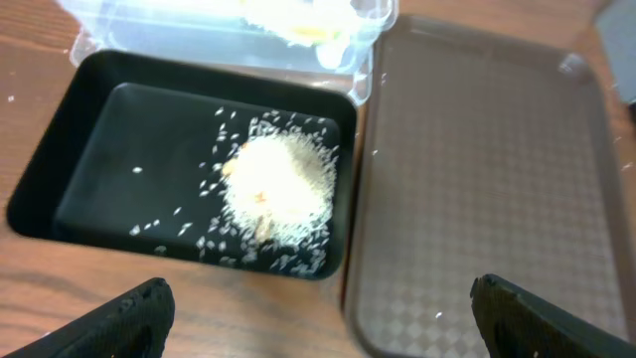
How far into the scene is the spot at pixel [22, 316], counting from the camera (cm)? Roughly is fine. 26
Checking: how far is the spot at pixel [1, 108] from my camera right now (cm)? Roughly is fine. 32
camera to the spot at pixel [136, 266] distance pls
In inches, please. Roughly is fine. 11
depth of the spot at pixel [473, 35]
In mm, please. 423
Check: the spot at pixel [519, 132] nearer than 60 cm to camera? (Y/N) Y
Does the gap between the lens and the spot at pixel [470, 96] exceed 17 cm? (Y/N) Y
